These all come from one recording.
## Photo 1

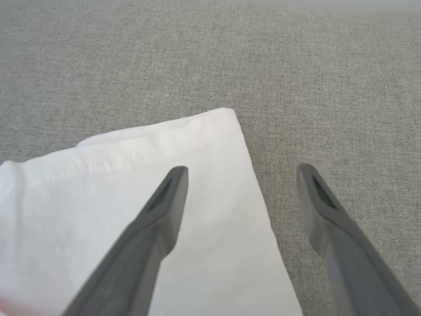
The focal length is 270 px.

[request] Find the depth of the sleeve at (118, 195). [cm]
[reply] approximately 16.1 cm
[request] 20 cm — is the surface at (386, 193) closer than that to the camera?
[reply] yes
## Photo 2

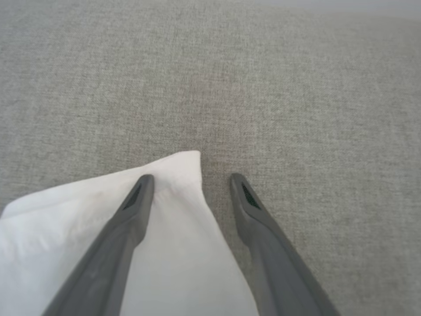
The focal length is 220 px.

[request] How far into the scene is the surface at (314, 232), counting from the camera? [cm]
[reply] approximately 10.9 cm
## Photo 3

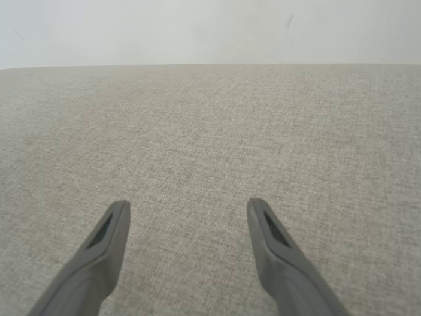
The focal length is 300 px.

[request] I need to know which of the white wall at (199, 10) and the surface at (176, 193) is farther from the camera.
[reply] the white wall at (199, 10)
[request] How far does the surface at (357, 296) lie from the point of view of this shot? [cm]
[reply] approximately 8.9 cm
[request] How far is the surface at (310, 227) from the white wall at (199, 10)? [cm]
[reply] approximately 43.2 cm
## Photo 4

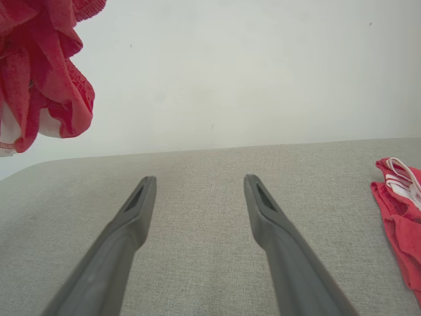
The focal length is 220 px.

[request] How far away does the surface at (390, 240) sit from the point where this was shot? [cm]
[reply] approximately 21.0 cm
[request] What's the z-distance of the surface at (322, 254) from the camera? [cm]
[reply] approximately 21.5 cm
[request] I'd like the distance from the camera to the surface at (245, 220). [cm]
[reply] approximately 26.5 cm
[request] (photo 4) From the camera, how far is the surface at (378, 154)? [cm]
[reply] approximately 36.8 cm
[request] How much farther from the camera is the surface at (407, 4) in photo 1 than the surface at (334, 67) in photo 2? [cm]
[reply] 17.8 cm
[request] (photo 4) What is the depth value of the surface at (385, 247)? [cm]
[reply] approximately 21.1 cm
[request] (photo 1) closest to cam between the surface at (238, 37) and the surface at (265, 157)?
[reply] the surface at (265, 157)
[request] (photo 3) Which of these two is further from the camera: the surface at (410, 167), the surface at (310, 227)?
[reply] the surface at (410, 167)
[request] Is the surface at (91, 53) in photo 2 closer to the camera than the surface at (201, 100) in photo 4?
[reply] yes
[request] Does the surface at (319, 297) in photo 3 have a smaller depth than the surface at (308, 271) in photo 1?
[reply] yes
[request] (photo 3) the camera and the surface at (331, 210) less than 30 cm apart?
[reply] yes
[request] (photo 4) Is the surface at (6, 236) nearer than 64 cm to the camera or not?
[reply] yes
